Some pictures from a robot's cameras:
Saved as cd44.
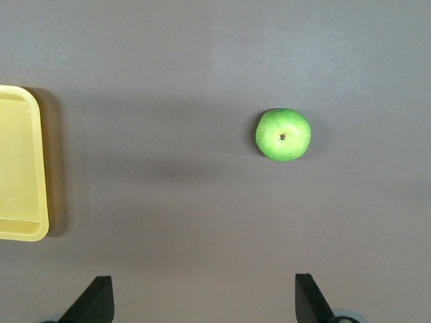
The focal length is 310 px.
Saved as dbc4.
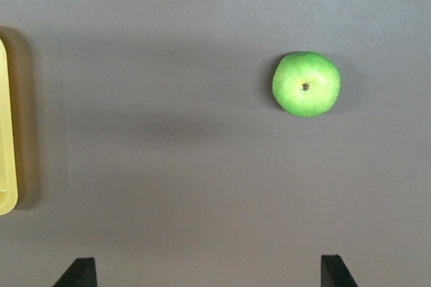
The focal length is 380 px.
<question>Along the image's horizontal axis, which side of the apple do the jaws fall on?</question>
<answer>left</answer>
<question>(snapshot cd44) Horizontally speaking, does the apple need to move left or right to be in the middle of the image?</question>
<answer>left</answer>
